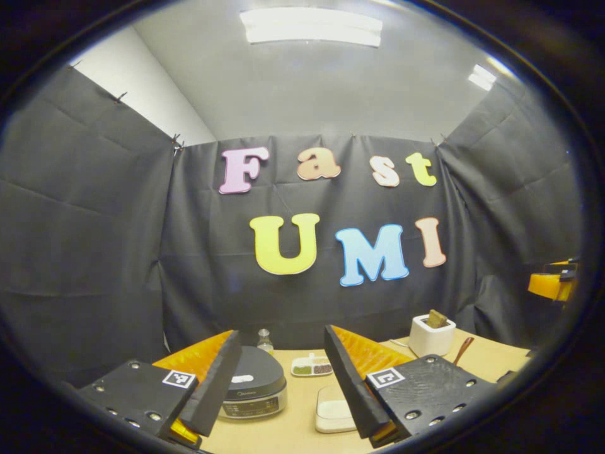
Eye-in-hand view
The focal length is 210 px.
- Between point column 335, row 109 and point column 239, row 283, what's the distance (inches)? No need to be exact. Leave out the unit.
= 100
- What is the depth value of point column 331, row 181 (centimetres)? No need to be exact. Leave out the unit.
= 112
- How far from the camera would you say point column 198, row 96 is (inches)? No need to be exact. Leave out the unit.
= 81
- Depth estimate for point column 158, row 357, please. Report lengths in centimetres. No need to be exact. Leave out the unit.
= 64
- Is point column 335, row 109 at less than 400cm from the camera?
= yes
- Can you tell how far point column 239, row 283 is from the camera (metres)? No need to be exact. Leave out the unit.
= 0.93
